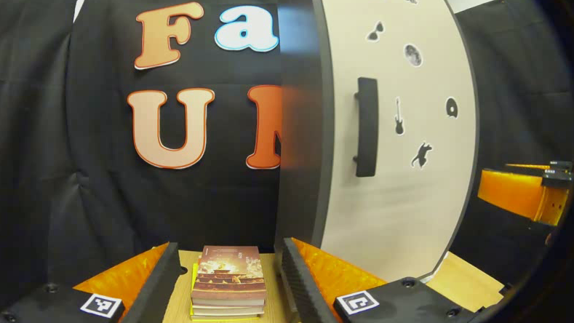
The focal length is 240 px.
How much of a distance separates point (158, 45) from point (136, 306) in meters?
0.904

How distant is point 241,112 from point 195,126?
16.8 cm

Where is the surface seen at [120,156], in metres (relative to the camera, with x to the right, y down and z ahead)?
(-0.608, -0.011, 0.712)

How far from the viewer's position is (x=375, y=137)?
299 millimetres

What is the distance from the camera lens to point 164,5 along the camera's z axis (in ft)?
2.083

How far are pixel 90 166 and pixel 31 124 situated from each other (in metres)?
0.305

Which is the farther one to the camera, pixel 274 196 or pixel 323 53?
pixel 274 196

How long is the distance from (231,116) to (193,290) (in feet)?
2.019

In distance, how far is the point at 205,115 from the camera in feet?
2.451

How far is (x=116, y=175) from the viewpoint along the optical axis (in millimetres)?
725

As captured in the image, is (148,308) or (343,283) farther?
(343,283)

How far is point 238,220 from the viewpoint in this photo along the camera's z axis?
32.90 inches

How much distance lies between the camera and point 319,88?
0.326 m

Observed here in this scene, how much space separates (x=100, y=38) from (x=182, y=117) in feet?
1.769

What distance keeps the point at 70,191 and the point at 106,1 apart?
3.038ft

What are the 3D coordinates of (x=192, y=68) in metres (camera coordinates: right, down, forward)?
(-0.319, -0.369, 0.714)

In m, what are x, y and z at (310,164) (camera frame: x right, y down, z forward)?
(0.039, 0.005, 0.388)

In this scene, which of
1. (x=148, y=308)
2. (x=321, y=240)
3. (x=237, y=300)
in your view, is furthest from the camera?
(x=237, y=300)

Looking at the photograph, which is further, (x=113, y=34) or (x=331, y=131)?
(x=113, y=34)

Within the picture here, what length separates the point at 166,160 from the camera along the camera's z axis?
74.7 centimetres

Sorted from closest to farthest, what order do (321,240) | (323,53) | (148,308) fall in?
(148,308), (323,53), (321,240)

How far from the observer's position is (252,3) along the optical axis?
73.2cm

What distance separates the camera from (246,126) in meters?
0.778
